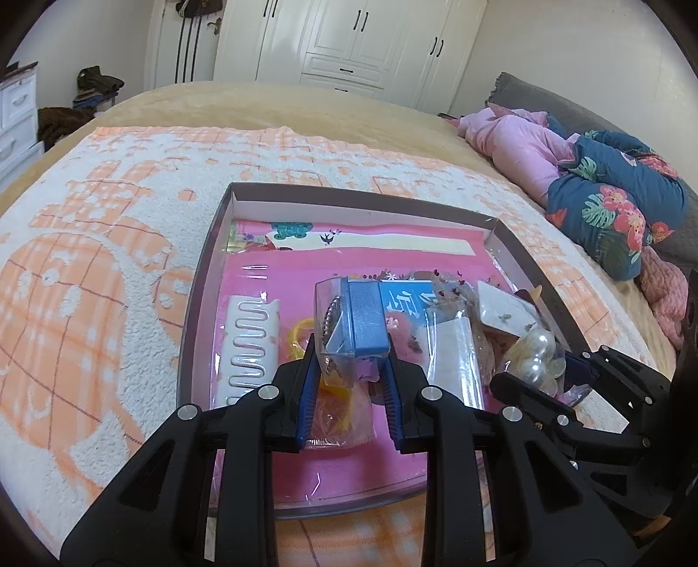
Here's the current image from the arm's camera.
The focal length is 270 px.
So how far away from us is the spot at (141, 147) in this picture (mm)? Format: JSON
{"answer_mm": 291}
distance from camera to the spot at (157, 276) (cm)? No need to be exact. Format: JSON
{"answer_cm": 16}
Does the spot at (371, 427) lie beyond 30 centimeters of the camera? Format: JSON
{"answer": false}
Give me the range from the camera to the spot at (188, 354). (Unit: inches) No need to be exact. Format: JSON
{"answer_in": 4}
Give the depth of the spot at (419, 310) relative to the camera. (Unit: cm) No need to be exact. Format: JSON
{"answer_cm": 20}
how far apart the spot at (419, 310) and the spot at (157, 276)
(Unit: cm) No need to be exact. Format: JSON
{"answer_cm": 20}
